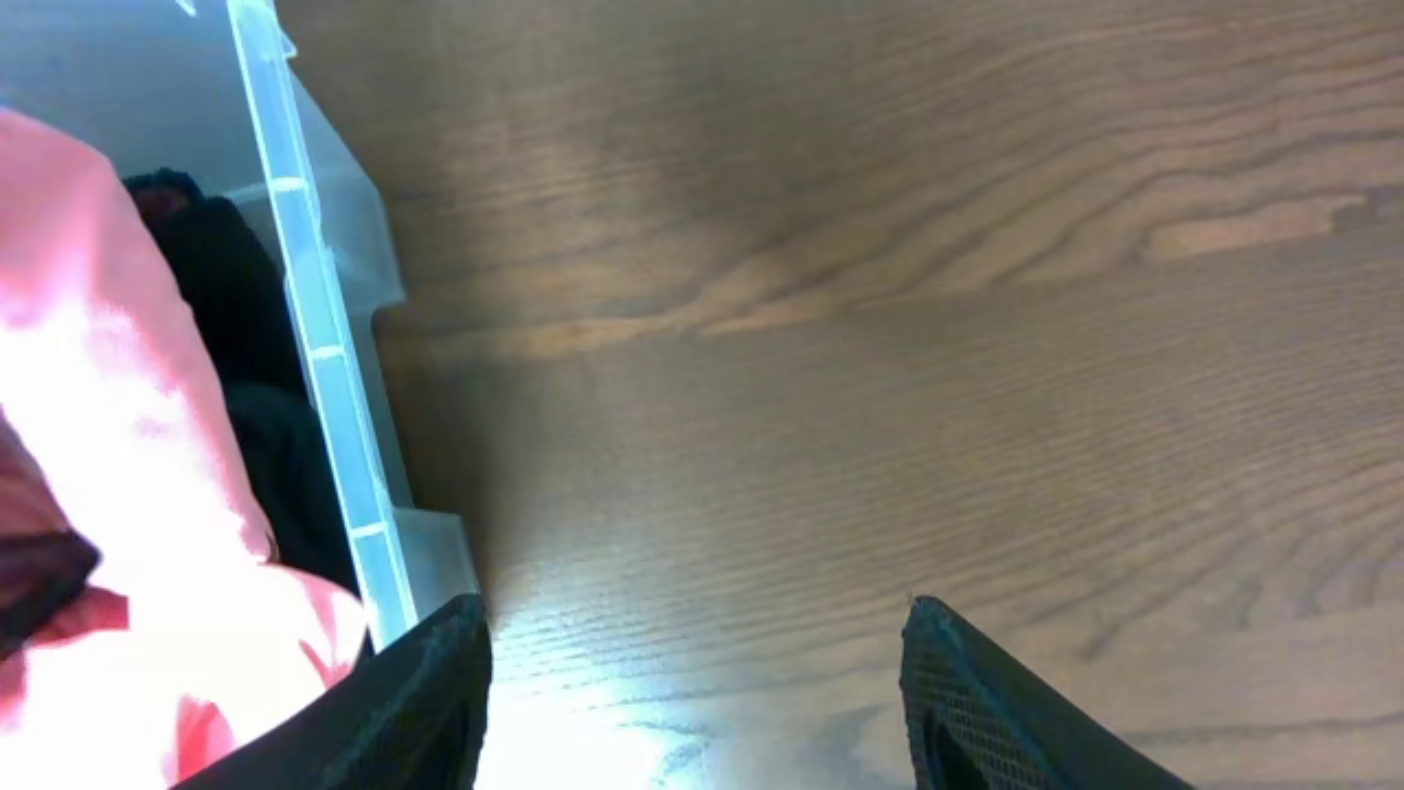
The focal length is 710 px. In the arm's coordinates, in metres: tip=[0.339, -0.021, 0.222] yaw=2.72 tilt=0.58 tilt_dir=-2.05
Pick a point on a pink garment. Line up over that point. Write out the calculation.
Pink garment: pixel (202, 639)
Going straight down, the gripper lands at: (677, 543)
Error right in the picture: about -0.120 m
Error up in the picture: about -0.016 m
Picture right, in the arm's axes = (cos(yaw), sin(yaw)) = (cos(2.72), sin(2.72)) = (-0.912, 0.409)
Picture up, in the arm's axes = (-sin(yaw), cos(yaw)) = (-0.409, -0.912)
Move = error right * picture right + error up * picture up = -0.120 * (-0.912, 0.409) + (-0.016) * (-0.409, -0.912) = (0.116, -0.034) m
Target = tip + move = (0.339, -0.021) + (0.116, -0.034) = (0.455, -0.055) m
Length of the move = sqrt(0.116^2 + (-0.034)^2) = 0.121 m
Already lined up (within 0.02 m)? 0.121 >= 0.02, so no
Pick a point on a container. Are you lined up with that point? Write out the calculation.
Container: pixel (159, 77)
Going straight down, the gripper lands at: (677, 543)
Error right in the picture: about -0.189 m
Error up in the picture: about 0.167 m
Picture right, in the arm's axes = (cos(yaw), sin(yaw)) = (cos(2.72), sin(2.72)) = (-0.912, 0.409)
Picture up, in the arm's axes = (-sin(yaw), cos(yaw)) = (-0.409, -0.912)
Move = error right * picture right + error up * picture up = -0.189 * (-0.912, 0.409) + 0.167 * (-0.409, -0.912) = (0.104, -0.230) m
Target = tip + move = (0.339, -0.021) + (0.104, -0.230) = (0.443, -0.251) m
Length of the move = sqrt(0.104^2 + (-0.230)^2) = 0.252 m
Lined up (within 0.02 m)? 0.252 >= 0.02, so no
